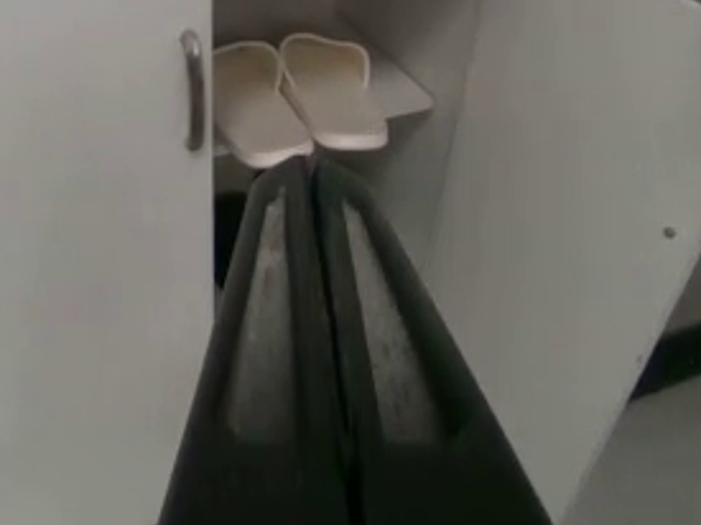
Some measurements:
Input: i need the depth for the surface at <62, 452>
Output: 33.3 inches
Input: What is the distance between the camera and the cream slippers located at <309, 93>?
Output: 33.1 inches
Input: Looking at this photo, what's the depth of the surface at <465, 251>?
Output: 36.8 inches
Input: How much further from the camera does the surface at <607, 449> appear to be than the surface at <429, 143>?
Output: 18.4 inches
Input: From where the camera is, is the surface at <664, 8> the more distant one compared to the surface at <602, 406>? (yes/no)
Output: No
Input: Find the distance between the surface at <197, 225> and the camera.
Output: 28.7 inches
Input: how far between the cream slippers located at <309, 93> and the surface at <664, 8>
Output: 13.5 inches
